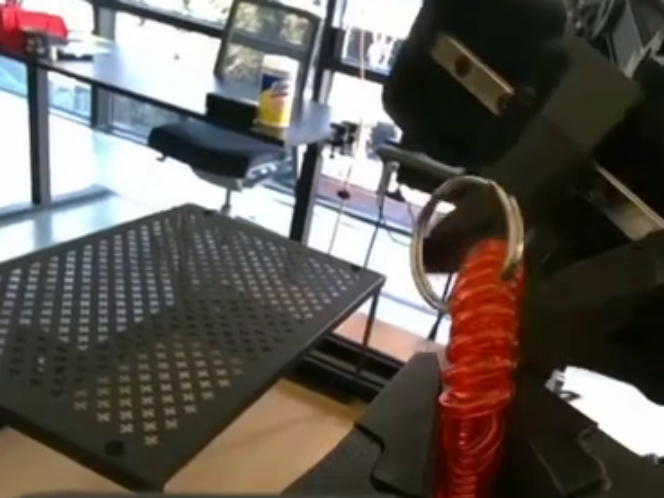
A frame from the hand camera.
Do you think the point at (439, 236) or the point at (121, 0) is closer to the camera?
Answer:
The point at (439, 236)
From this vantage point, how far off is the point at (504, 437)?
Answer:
About 0.07 metres
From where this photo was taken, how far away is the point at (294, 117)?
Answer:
About 2.13 metres
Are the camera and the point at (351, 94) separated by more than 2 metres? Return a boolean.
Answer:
True
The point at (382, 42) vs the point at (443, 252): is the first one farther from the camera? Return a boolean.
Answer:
True
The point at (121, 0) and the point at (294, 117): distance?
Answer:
About 2.18 metres
